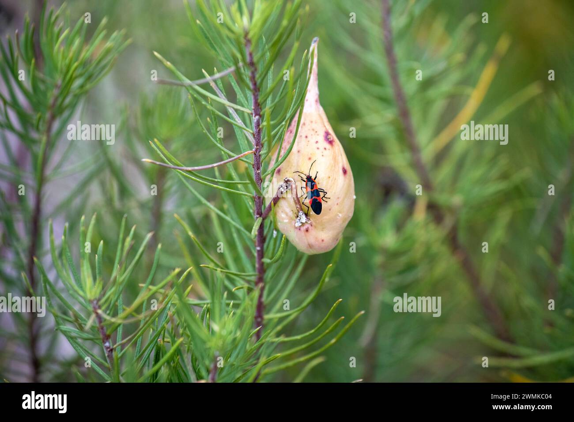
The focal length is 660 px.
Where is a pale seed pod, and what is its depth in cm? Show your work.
Pixel: (327, 177)
Endpoints: (314, 39), (315, 253)
Size in pixels = √((315 − 314)² + (253 − 39)²) = 214 px
Physical size ≈ 6.0 cm
Distance = focal length × physical size ÷ size in pixels = 660 × 6.0 ÷ 214 = 18.5 cm
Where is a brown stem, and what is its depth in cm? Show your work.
Pixel: (258, 183)
Endpoints: (247, 36), (260, 337)
Size in pixels = √((260 − 247)² + (337 − 36)²) = 301 px
Physical size ≈ 8.5 cm
Distance = focal length × physical size ÷ size in pixels = 660 × 8.5 ÷ 301 = 18.6 cm
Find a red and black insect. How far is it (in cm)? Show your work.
Pixel: (313, 192)
Endpoints: (311, 163), (319, 214)
Size in pixels = √((319 − 311)² + (214 − 163)²) = 52 px
Physical size ≈ 1.4 cm
Distance = focal length × physical size ÷ size in pixels = 660 × 1.4 ÷ 52 = 17.8 cm
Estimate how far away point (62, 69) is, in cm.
23.4
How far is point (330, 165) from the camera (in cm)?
18.1
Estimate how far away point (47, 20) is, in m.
0.24
